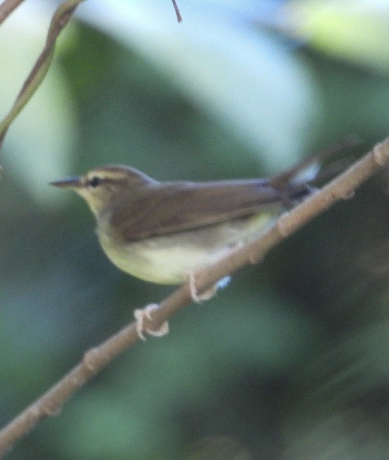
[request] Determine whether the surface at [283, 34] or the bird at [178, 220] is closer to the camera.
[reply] The surface at [283, 34].
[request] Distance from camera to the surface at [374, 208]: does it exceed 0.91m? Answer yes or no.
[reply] No.
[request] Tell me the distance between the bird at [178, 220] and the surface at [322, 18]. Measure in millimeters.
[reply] 113mm.
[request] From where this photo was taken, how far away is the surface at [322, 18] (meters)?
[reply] 0.394m.
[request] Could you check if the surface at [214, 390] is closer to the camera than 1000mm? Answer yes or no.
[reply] Yes.
